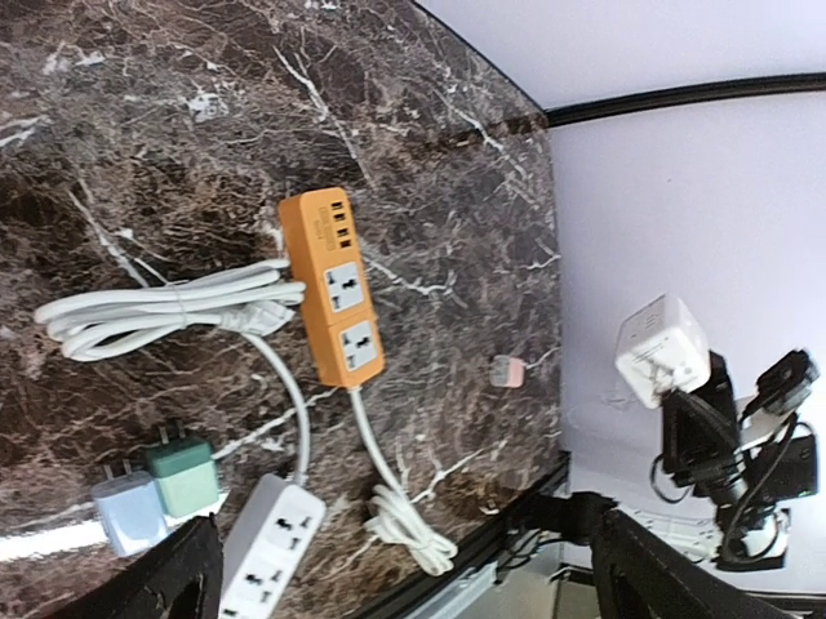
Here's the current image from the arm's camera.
[request] If a spotlight sweeping sideways lit the orange power strip first and then the green plug, which way was it moving, left or right?
a) right b) left
[reply] b
[request] In the camera image, does the green plug fail to be on the gripper's left?
a) yes b) no
[reply] b
[request] Calling sorted(objects, key=lambda o: o.y) on pixel coordinates with y pointing down, which is last, the green plug or the orange power strip?
a) the green plug b) the orange power strip
[reply] a
[request] If a printer prints this photo starting from its top edge, which of the orange power strip or the green plug gets printed first?
a) the orange power strip b) the green plug
[reply] a
